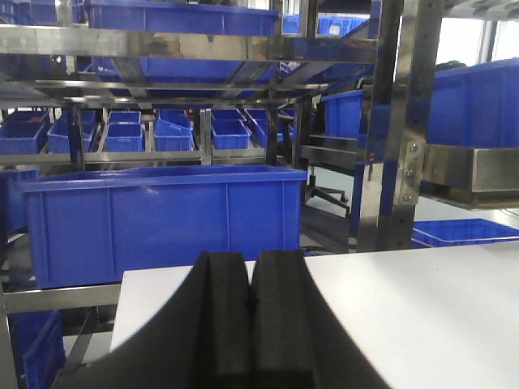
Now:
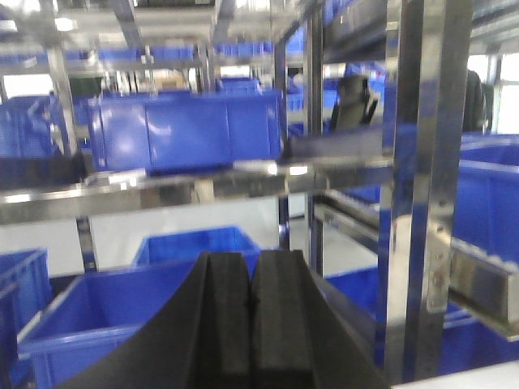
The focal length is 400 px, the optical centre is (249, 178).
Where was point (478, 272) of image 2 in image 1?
[452, 157]
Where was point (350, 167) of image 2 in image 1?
[336, 45]
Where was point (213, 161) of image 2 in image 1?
[206, 79]
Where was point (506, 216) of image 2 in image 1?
[477, 112]
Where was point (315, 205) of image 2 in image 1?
[302, 149]
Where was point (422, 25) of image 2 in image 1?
out of view
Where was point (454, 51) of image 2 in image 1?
out of view
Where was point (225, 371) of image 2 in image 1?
on the gripper
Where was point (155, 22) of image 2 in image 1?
out of view
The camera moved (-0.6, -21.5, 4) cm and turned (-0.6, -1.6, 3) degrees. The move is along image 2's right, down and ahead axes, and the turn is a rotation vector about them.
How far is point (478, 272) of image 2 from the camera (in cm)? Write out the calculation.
Same point in image 1: (452, 157)
Lens distortion: small
With the camera's turn undone = (452, 157) rotated by (0.6, 1.6, -3) degrees = (465, 141)
Parallax in y = 141 - 272 = -131 px
Pixels from centre = 141 - 178 = -37 px
Depth = (focal length · move down - pixels from centre · move ahead) / parallax = (400 · (-21.5) - (-37) · 4) / (-131) = (-8600 - (-148)) / (-131) = -8452 / (-131) = 64.5 cm
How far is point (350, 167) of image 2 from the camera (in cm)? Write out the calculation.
Same point in image 1: (336, 45)
Lens distortion: small
With the camera's turn undone = (336, 45) rotated by (0.6, 1.6, -3) degrees = (341, 35)
Parallax in y = 35 - 167 = -132 px
Pixels from centre = 35 - 178 = -143 px
Depth = (focal length · move down - pixels from centre · move ahead) / parallax = (400 · (-21.5) - (-143) · 4) / (-132) = (-8600 - (-572)) / (-132) = -8028 / (-132) = 60.8 cm
